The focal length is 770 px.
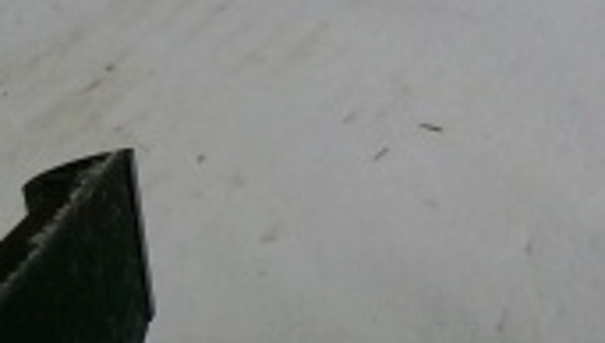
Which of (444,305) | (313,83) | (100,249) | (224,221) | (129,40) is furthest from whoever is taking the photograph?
(129,40)

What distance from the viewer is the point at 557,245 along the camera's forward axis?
0.505 feet

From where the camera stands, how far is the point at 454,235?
0.528ft

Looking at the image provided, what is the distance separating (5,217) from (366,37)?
0.101 meters

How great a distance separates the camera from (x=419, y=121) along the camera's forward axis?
0.184m

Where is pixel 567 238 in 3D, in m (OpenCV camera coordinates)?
(0.055, 0.014, 0.154)

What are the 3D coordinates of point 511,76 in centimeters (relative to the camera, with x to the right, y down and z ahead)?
(5.2, -2.3, 18.8)

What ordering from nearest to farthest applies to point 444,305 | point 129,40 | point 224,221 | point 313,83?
1. point 444,305
2. point 224,221
3. point 313,83
4. point 129,40

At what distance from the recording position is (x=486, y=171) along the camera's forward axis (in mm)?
170

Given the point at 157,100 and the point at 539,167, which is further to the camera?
the point at 157,100

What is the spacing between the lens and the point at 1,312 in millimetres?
75

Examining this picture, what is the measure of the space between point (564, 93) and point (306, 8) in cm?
7.8

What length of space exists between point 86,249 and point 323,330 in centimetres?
6.8

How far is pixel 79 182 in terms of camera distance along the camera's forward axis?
10.0 centimetres

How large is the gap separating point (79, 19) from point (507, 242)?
0.482 ft

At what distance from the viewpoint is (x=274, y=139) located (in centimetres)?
18.9

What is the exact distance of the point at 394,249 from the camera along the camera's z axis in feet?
0.530

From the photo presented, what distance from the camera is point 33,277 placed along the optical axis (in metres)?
0.081

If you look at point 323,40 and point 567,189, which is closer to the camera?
point 567,189

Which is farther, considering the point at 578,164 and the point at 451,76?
the point at 451,76

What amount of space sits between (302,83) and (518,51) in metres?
0.055

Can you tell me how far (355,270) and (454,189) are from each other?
1.16 inches

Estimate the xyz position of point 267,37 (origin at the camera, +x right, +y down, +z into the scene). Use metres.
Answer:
(-0.009, -0.036, 0.215)
